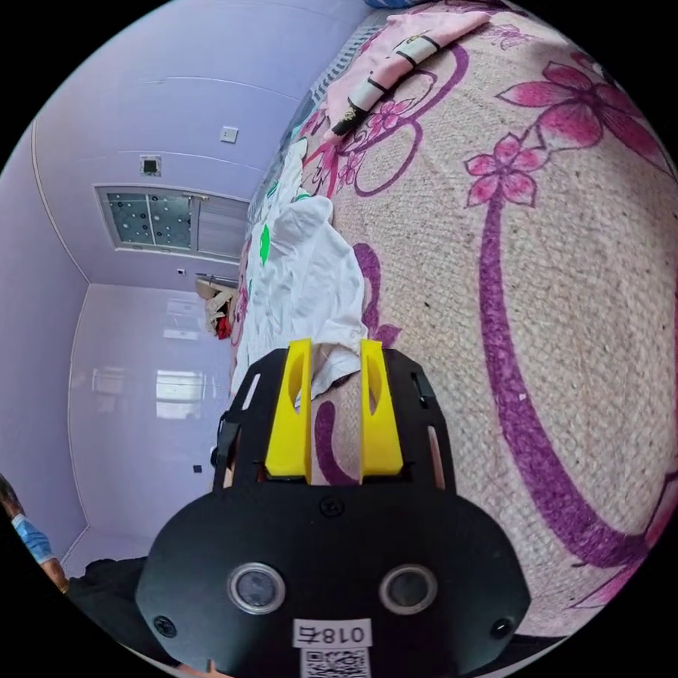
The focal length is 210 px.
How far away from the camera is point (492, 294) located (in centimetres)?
6.5

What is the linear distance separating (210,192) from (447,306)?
4.767 ft

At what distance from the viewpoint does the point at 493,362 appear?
62 mm

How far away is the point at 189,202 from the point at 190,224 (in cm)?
21.4

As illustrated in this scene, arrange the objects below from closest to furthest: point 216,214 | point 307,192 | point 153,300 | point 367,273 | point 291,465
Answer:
point 291,465 → point 367,273 → point 307,192 → point 216,214 → point 153,300

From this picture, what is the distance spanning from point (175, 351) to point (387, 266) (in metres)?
2.40

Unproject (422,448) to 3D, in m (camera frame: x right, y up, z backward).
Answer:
(0.028, -0.037, -0.063)

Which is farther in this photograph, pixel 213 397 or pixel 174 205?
pixel 213 397

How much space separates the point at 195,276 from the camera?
5.596 feet

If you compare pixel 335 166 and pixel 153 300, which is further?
pixel 153 300

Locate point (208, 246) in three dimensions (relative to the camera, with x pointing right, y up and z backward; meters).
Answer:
(-1.030, 0.737, -1.411)

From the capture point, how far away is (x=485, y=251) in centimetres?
6.7

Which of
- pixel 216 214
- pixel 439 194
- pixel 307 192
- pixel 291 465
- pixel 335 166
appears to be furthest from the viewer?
pixel 216 214

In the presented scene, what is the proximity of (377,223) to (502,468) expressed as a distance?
143mm

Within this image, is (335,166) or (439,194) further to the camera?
(335,166)

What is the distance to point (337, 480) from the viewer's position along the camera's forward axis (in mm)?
126

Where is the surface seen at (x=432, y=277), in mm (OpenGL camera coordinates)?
(43, 28, -90)

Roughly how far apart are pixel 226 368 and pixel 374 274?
230.4cm

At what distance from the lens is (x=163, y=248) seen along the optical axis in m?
1.30

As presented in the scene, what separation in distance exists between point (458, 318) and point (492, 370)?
0.03 m

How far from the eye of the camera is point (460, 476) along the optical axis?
63 mm

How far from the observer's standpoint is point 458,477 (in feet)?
0.21

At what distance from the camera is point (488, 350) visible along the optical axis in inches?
2.55
